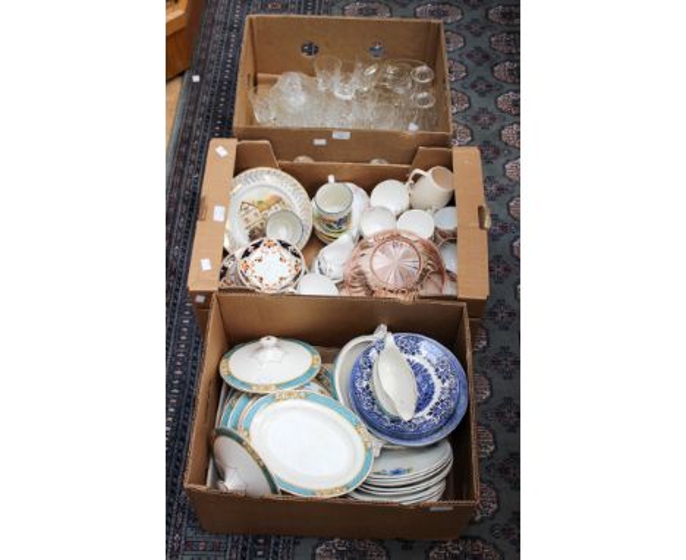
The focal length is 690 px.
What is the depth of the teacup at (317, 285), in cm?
161.4
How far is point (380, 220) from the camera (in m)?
1.728
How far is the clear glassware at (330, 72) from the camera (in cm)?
206.1
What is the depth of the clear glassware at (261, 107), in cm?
199.7
